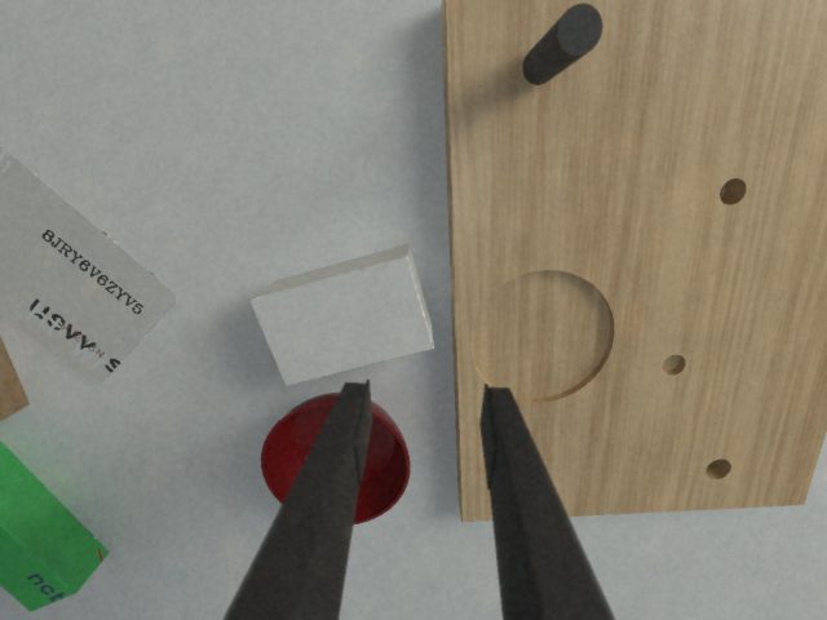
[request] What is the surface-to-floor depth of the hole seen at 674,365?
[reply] 0.3 cm
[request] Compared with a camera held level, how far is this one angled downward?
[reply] 72 deg
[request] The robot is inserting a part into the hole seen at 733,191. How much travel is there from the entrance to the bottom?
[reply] 0.9 cm
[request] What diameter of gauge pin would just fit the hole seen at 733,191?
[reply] 0.8 cm
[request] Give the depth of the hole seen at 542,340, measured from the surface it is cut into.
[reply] 0.3 cm
